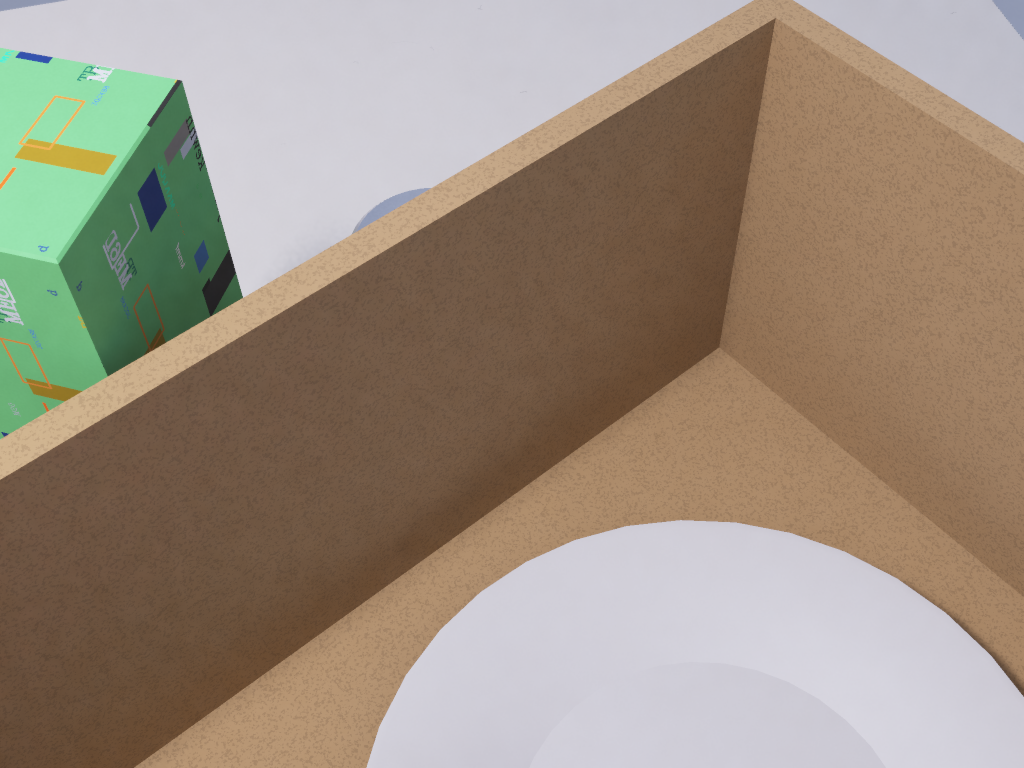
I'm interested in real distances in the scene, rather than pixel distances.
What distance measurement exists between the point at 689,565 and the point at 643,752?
0.226 feet

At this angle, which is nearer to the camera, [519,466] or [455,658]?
[455,658]

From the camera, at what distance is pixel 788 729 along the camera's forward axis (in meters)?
0.437

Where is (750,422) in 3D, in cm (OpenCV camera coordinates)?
(9.6, 1.6, 52.0)

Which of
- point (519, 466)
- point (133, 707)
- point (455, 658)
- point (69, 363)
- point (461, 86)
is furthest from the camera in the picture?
point (461, 86)

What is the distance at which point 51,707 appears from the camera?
0.383m

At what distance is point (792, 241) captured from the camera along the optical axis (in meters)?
0.466

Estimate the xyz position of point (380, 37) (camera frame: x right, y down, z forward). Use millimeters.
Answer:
(-69, -183, 679)

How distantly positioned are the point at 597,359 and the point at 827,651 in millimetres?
132

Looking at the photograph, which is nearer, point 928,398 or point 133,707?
point 133,707

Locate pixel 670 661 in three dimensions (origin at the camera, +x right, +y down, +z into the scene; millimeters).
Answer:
(56, 98, 452)

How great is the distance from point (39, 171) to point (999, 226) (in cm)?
27.0

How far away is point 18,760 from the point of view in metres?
0.389

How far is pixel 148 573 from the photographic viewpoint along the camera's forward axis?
14.69 inches

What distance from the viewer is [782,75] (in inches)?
16.64

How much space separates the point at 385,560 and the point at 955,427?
20.7cm

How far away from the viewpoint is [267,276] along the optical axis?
0.577m

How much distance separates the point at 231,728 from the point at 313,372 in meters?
0.152

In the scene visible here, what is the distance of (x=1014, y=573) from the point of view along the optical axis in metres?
0.467

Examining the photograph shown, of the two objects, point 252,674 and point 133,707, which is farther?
point 252,674

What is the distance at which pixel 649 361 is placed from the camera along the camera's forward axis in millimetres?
507

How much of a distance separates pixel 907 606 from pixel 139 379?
0.898ft

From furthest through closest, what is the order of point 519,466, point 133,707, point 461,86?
point 461,86 → point 519,466 → point 133,707
